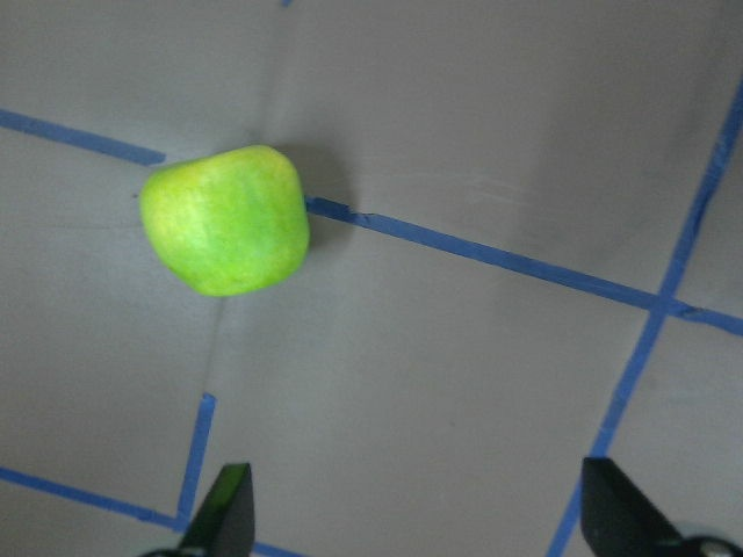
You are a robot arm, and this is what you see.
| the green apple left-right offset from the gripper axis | 8 centimeters left |
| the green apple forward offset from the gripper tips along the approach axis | 11 centimeters |
